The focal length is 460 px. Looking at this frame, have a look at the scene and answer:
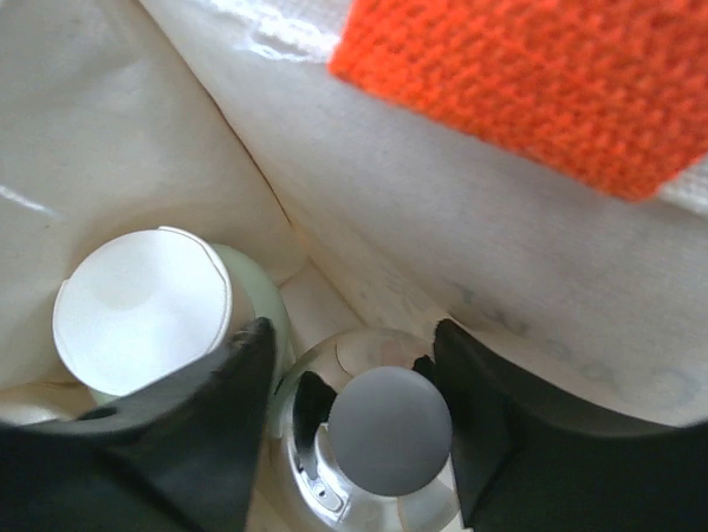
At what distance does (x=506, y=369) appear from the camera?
0.101 m

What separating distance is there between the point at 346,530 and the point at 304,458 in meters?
0.025

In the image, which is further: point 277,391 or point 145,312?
point 277,391

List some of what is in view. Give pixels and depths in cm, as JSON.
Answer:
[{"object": "silver bottle", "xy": [387, 432], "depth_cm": 10.3}, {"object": "round-capped bottle", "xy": [145, 313], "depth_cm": 11.9}]

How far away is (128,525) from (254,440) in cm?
6.2

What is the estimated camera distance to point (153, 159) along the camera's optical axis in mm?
121

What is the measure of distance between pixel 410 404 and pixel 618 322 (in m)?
0.047

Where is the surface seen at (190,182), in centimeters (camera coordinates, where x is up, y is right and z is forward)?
(2.5, -4.9, 13.9)

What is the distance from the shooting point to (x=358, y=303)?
24.3 centimetres

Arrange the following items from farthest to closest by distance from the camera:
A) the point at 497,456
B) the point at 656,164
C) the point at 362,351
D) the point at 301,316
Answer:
the point at 301,316 > the point at 362,351 > the point at 497,456 > the point at 656,164

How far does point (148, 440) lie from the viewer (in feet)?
0.203

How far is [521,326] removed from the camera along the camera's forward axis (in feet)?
0.341

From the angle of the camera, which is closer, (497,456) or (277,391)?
(497,456)

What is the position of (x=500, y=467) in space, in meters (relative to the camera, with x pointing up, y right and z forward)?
(-0.036, 0.026, 0.081)

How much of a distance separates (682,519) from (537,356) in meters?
0.071

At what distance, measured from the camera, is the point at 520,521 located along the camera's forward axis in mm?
72

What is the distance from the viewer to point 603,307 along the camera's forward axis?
0.081 metres

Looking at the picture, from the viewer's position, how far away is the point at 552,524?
64mm
